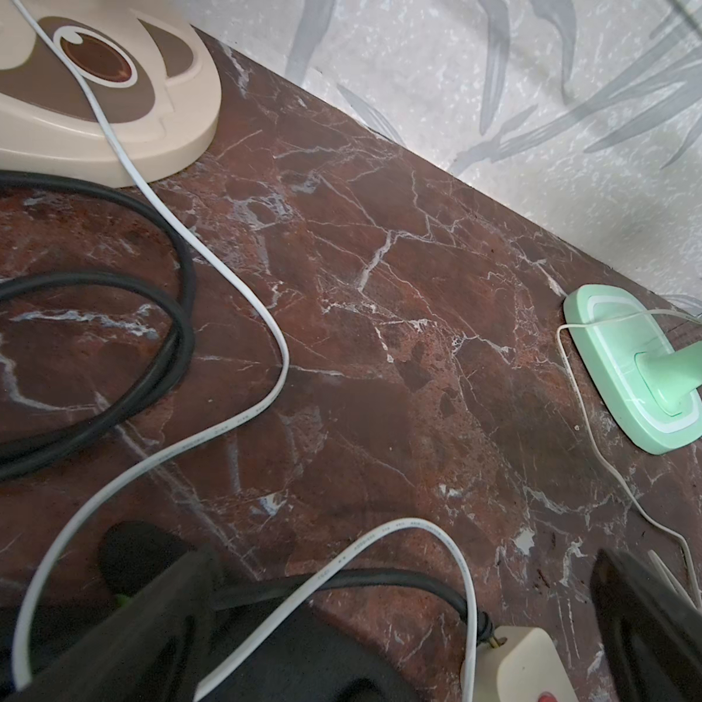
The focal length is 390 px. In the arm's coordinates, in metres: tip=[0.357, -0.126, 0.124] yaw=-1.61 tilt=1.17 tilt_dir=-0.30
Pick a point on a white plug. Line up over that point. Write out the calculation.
White plug: at (521, 674)
Going straight down, the gripper lands at: (284, 607)
Offset right in the image ~ 0.118 m
Offset up in the image ~ -0.022 m
Image right, in the arm's axes = (cos(yaw), sin(yaw)) = (cos(-1.61), sin(-1.61)) = (-0.039, -0.999)
Image up, in the arm's axes = (-sin(yaw), cos(yaw)) = (0.999, -0.039)
Move = offset right * image right + offset up * image up = 0.118 * (-0.039, -0.999) + (-0.022) * (0.999, -0.039) = (-0.027, -0.117) m
Goal = tip + move = (0.357, -0.126) + (-0.027, -0.117) = (0.330, -0.243) m
Length of the move = sqrt((-0.027)**2 + (-0.117)**2) = 0.120 m
Already lined up (within 0.02 m)? 0.120 >= 0.02, so no
